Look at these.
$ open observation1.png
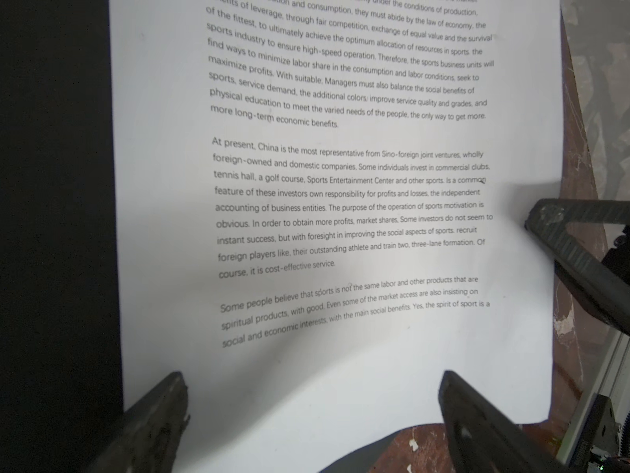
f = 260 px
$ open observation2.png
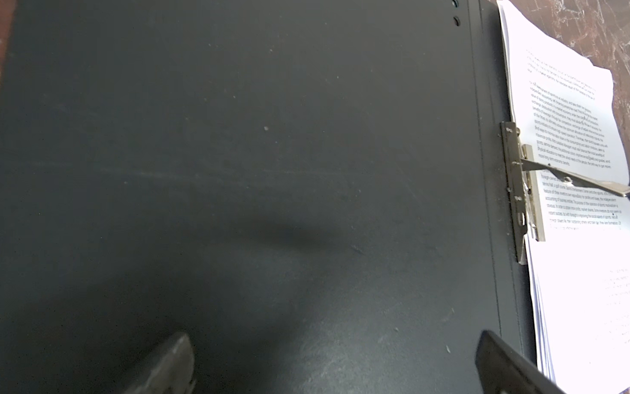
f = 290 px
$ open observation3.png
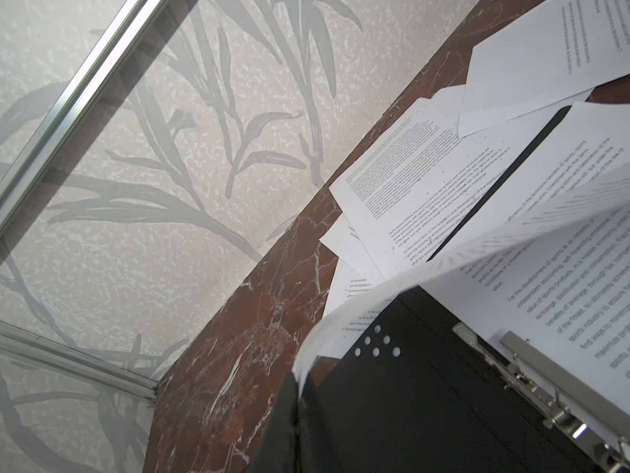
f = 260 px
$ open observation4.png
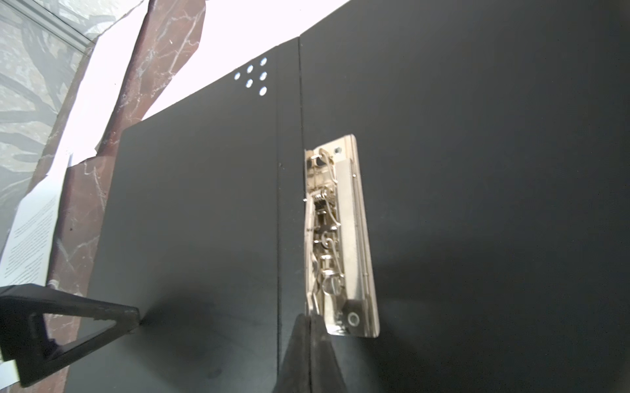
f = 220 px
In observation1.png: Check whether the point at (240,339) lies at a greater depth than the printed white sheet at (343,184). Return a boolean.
false
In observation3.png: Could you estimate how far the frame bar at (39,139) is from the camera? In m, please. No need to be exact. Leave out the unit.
0.36
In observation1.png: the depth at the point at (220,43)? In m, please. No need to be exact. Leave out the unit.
0.11
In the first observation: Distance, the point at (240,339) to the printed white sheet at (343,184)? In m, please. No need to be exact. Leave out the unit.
0.08
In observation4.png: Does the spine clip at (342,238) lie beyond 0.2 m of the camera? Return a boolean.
false
